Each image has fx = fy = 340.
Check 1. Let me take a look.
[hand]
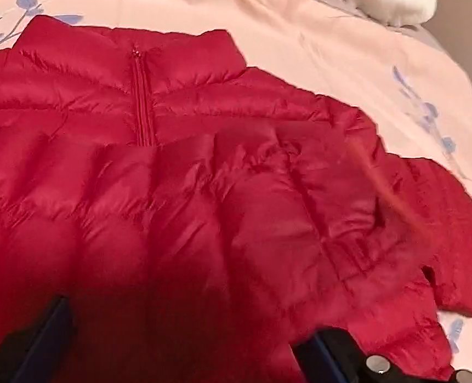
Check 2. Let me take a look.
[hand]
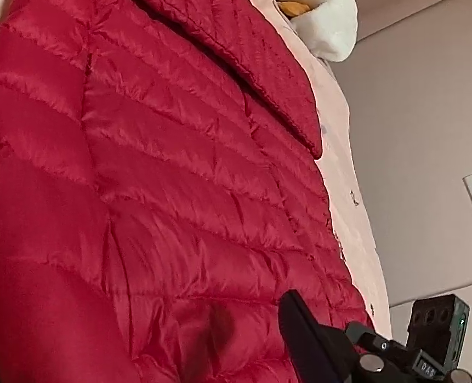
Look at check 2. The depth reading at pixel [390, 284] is 118cm.
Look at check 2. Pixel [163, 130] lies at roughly 17cm from the camera.
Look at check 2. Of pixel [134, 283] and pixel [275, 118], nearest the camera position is pixel [134, 283].
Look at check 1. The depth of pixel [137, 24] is 33cm.
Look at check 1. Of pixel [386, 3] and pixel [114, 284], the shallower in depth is pixel [114, 284].
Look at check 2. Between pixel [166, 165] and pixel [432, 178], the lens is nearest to pixel [166, 165].
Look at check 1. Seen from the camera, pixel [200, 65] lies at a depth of 25cm.
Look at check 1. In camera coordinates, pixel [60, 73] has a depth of 19cm.
